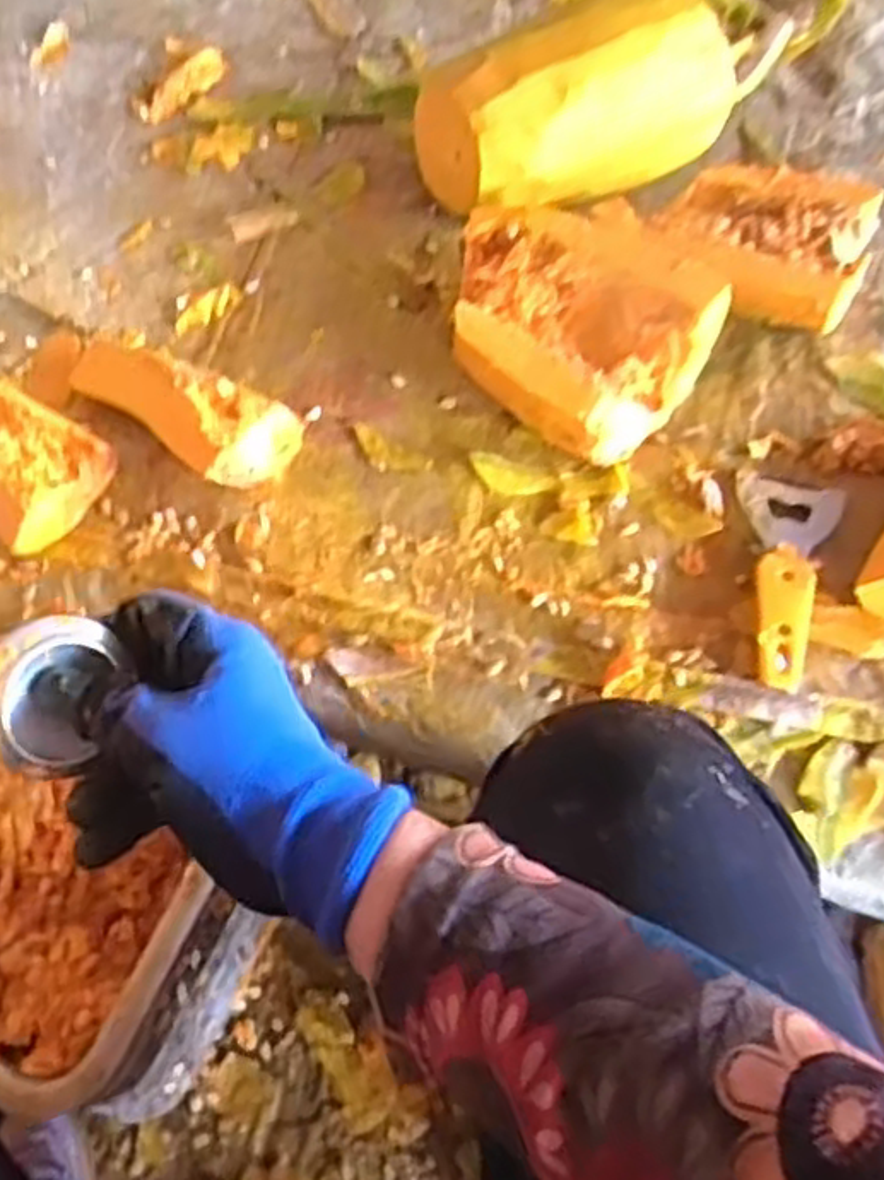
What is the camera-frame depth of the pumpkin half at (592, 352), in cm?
65.6
